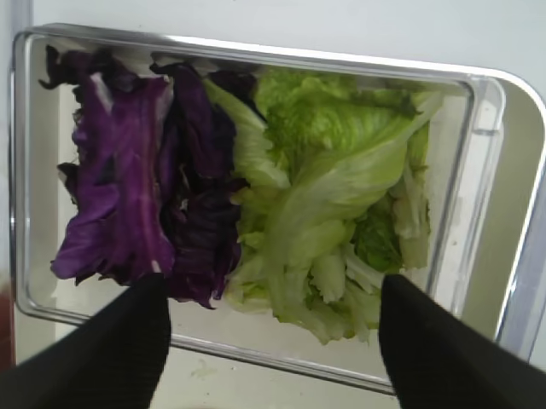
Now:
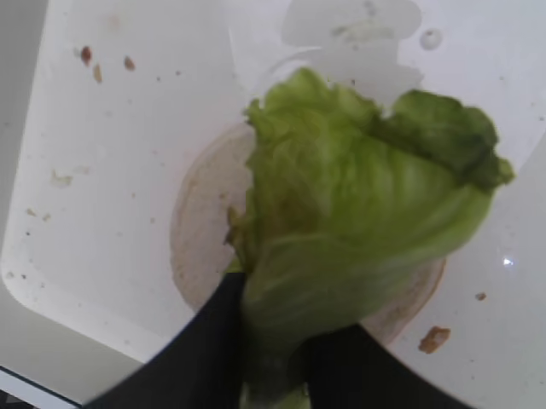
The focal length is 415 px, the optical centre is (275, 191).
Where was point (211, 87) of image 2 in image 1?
out of view
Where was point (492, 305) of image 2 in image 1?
out of view
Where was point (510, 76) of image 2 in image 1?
[277, 377]
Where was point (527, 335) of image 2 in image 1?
out of view
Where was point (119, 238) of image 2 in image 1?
out of view
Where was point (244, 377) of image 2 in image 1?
on the gripper
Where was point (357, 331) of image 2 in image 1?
on the gripper
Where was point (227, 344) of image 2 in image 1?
on the gripper
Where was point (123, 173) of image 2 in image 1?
out of view
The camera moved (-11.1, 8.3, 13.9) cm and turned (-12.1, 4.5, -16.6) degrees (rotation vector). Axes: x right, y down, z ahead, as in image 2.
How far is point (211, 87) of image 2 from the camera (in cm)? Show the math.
Same point in image 1: out of view, so can't triangulate
Depth by eye ~ 13.8 cm
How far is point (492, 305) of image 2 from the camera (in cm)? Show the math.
Same point in image 1: out of view, so can't triangulate
Depth by eye ~ 15.1 cm
